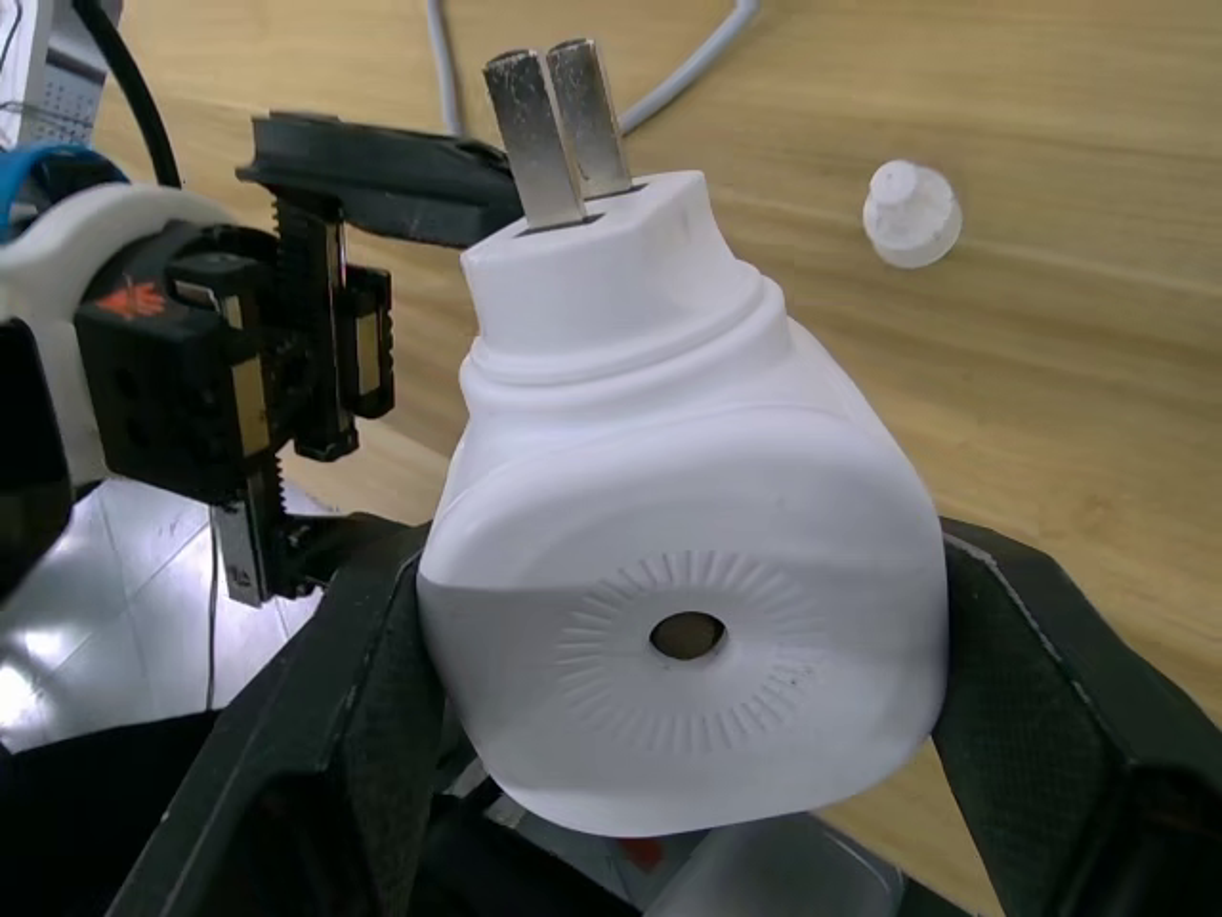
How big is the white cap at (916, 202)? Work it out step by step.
True span ≈ 3.2 cm
Edge pixels: (899, 266), (926, 166)
Span in pixels = √((926 − 899)² + (266 − 166)²) = 104 px
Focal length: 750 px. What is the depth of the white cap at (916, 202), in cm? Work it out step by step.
Distance from the camera = focal length × true span / span in pixels = 750 × 3.2 / 104 = 23.1 cm
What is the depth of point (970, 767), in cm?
7.9
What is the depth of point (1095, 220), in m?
0.208
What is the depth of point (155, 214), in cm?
14.4
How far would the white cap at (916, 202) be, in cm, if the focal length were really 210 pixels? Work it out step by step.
Distance from the camera = focal length × true span / span in pixels = 210 × 3.2 / 104 = 6.5 cm
